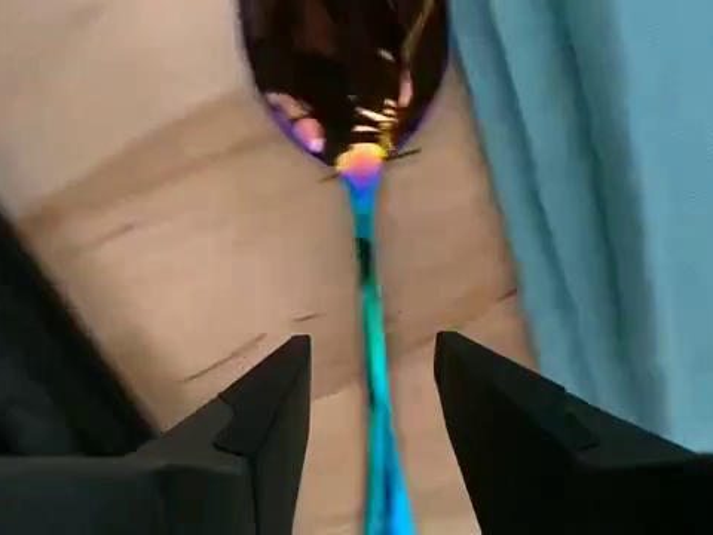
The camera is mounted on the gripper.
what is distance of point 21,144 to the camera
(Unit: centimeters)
13.3 cm
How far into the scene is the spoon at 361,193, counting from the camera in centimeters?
12.4 cm
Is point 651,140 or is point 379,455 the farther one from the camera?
point 379,455
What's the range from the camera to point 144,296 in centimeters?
14.9 cm
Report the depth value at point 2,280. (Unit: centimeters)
13.8 cm
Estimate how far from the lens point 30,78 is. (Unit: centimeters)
12.5 cm
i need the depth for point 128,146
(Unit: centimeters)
13.0 cm
